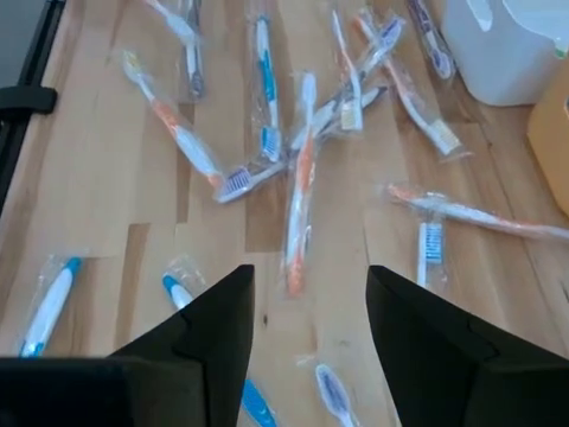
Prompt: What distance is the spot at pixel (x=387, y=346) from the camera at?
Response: 9 cm.

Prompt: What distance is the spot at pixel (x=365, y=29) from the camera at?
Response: 38 cm.

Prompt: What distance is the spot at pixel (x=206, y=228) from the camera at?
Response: 29 cm.

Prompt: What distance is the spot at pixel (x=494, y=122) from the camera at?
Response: 34 cm.

